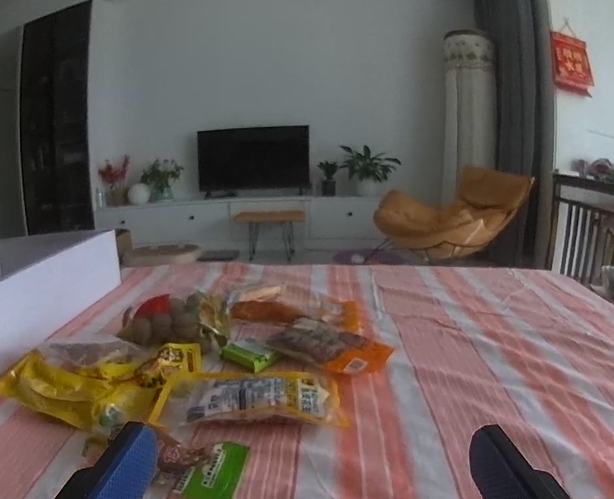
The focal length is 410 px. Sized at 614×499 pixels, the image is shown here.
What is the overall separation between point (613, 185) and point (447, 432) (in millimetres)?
1909

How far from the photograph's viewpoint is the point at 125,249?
284.0 centimetres

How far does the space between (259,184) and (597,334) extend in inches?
109.59

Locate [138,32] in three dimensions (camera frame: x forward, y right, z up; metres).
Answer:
(2.850, -1.388, 1.884)

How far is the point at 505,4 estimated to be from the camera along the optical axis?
2.17m

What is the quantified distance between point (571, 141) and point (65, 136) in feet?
12.19

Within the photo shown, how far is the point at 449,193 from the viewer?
2777mm

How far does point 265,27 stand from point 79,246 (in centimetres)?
292.5

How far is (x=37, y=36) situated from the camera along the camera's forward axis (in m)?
2.69

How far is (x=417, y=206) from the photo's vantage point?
2.25m

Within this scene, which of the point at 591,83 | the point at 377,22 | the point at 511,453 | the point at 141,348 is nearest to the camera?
the point at 511,453

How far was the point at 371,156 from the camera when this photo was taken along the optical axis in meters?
2.96

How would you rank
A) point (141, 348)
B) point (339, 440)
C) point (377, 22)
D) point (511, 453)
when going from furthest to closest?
point (377, 22) → point (141, 348) → point (339, 440) → point (511, 453)

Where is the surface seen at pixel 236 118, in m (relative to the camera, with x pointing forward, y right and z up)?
(2.972, -0.536, 1.025)

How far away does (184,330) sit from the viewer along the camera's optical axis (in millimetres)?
372

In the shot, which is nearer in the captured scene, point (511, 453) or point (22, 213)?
point (511, 453)

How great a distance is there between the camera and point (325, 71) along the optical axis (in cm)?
289.4

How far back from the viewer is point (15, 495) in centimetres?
17.6

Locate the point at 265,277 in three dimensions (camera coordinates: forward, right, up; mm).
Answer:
(632, -66, -44)

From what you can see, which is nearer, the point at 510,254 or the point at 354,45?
the point at 510,254

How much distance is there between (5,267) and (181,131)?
2.58 meters

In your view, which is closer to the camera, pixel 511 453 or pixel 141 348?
pixel 511 453

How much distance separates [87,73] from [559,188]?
351.9cm
